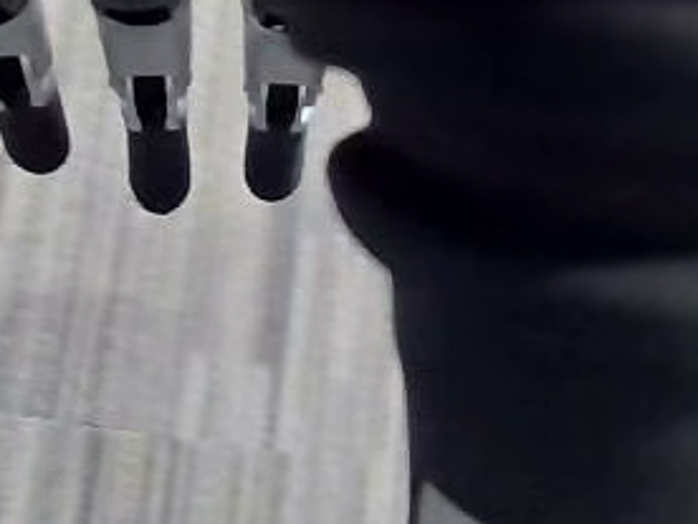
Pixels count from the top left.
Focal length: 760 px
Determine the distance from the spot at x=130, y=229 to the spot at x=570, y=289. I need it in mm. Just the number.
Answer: 591
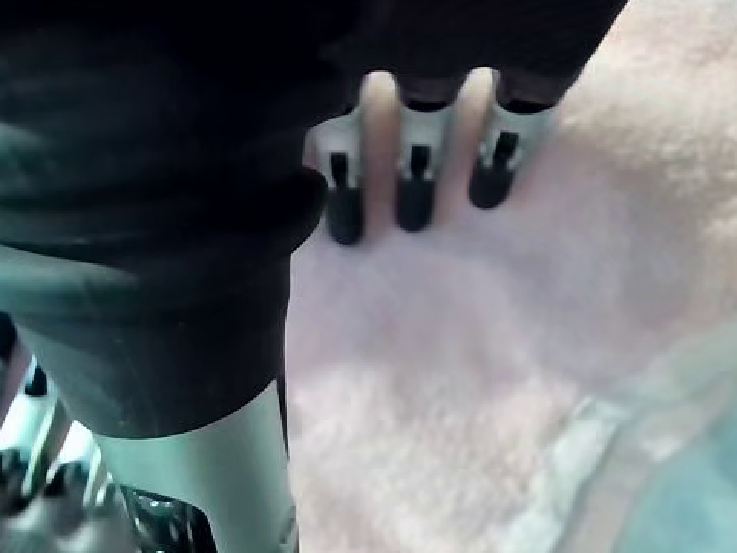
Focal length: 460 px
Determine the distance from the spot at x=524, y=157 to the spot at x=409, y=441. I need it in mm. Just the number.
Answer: 118
